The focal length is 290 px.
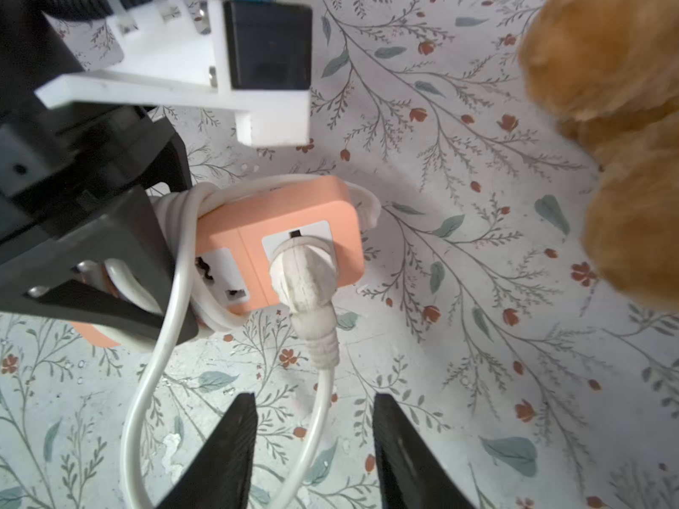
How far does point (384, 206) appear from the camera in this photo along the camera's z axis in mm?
244

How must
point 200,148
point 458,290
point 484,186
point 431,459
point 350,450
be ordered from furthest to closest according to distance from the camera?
point 200,148 → point 484,186 → point 458,290 → point 350,450 → point 431,459

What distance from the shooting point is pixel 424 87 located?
0.903 ft

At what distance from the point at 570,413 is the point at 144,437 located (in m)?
0.296

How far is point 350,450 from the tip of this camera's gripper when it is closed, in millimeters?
127

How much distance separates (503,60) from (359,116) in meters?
0.143

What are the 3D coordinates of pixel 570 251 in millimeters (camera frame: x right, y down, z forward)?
(169, -2, 227)

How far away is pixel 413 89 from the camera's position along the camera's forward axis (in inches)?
10.84

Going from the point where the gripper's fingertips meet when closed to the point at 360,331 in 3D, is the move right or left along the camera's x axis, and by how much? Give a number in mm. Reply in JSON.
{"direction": "right", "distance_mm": 23}

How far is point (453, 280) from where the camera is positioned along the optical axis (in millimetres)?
225

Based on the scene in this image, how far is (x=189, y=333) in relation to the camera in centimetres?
13.4

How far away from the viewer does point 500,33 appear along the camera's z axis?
287 mm

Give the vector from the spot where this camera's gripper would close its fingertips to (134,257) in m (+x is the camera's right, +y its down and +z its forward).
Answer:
(-0.066, -0.048, 0.001)

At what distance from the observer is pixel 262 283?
0.145 meters

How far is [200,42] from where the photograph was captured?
9.5cm

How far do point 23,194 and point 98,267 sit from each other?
0.045 m

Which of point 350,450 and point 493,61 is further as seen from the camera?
point 493,61

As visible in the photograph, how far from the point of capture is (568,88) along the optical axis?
146 millimetres

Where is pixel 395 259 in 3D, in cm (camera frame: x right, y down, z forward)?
(4.3, 0.4, 23.1)

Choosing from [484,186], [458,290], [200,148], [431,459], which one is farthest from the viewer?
[200,148]

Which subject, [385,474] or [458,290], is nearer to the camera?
[385,474]

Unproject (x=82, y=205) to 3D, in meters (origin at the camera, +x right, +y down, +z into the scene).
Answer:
(-0.088, -0.016, 0.089)

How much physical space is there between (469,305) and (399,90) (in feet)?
0.633

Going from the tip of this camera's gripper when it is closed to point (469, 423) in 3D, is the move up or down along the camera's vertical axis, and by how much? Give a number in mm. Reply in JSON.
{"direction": "down", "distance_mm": 55}

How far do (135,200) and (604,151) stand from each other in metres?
0.285

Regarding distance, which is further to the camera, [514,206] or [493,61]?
[493,61]

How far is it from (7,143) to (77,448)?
9.61 inches
